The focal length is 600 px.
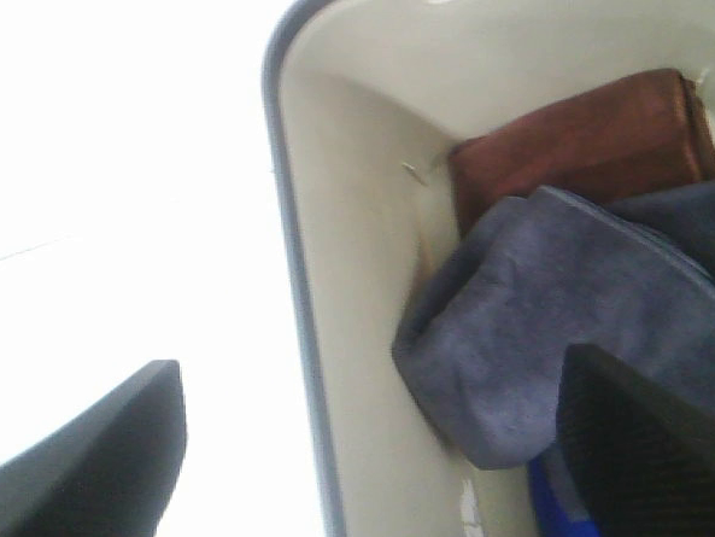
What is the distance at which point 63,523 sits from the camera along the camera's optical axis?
7.7 cm

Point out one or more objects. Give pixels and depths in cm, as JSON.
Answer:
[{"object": "folded brown towel", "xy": [580, 140], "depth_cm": 40.2}, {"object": "grey-blue towel", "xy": [544, 321], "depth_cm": 34.6}]

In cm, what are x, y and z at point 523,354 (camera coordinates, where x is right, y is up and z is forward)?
(9.2, -4.7, 33.7)

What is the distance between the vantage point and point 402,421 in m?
0.32

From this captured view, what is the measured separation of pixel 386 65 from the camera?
33.6cm

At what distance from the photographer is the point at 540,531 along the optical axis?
39.1 cm

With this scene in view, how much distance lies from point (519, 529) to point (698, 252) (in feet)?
0.66

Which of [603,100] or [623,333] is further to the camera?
[603,100]

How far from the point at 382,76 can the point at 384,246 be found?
100 millimetres

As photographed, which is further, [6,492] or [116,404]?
[116,404]

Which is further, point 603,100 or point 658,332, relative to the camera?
point 603,100

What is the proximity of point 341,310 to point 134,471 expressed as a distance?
0.625ft

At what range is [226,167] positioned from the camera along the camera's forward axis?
1.796 ft

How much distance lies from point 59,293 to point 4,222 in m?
0.12

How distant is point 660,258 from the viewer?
1.116 feet

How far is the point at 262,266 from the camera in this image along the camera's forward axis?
51.3 centimetres

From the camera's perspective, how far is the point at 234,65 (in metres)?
0.57

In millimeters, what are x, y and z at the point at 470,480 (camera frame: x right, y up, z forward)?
(71, -132, 385)
